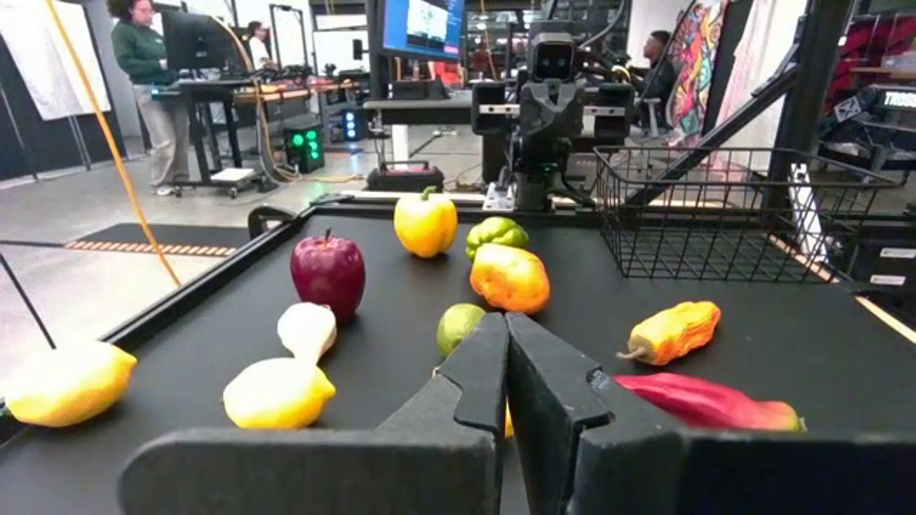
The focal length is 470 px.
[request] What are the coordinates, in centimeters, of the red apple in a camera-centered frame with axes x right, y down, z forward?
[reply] (-12.8, 0.2, 43.7)
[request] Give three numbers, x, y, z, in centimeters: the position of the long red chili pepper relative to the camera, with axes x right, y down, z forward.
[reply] (16.4, 9.5, 31.1)
